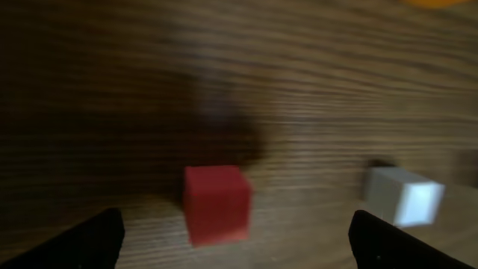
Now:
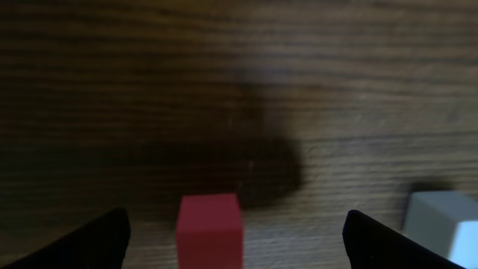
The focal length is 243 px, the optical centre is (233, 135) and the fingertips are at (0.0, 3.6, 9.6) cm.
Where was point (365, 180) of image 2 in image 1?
[322, 155]
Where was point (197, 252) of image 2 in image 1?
[212, 212]
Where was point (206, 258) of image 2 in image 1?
[219, 218]
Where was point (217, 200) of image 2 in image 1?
[219, 170]
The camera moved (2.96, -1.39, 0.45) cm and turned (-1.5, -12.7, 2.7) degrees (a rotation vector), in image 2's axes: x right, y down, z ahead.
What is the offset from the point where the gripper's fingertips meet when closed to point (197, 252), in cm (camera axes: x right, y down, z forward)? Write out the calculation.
Match in image 1: (212, 212)
Lens distortion: small
Corrected for the turn = (212, 212) rotated by (1.5, 12.7, -2.7) degrees = (270, 205)
Parallax in x = 270 − 197 = 73 px
Pixels from centre = 270 − 233 = 37 px
Depth = (focal length × move right − pixels from centre × move ahead) / parallax = (243 × 2.96 − 37 × 0.45) / 73 = (719.28 − 16.65) / 73 = 702.63 / 73 = 9.6 cm
Right of the camera = (x − centre x) × depth / focal length = (197 − 233) × 9.6 / 243 = -1.4 cm
Down from the camera = (y − centre y) × depth / focal length = (252 − 135) × 9.6 / 243 = 4.6 cm
Offset = (right, down, depth) − fingertips = (-1.4, 4.6, 9.6) − (0.0, 3.6, 9.6) = (-1.4, 1.0, 0.0) cm
Would the fingertips close on that exact spot? yes
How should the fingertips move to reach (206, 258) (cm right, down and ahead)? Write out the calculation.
Match in image 1: (219, 218)
Lens distortion: small
Corrected for the turn = (219, 218) rotated by (1.5, 12.7, -2.7) degrees = (277, 211)
Parallax in x = 277 − 206 = 71 px
Pixels from centre = 277 − 233 = 44 px
Depth = (focal length × move right − pixels from centre × move ahead) / parallax = (243 × 2.96 − 44 × 0.45) / 71 = (719.28 − 19.8) / 71 = 699.48 / 71 = 9.9 cm
Right of the camera = (x − centre x) × depth / focal length = (206 − 233) × 9.9 / 243 = -1.1 cm
Down from the camera = (y − centre y) × depth / focal length = (258 − 135) × 9.9 / 243 = 5.0 cm
Offset = (right, down, depth) − fingertips = (-1.1, 5.0, 9.9) − (0.0, 3.6, 9.6) = (-1.1, 1.4, 0.3) cm
Would the fingertips close on that exact spot? maybe
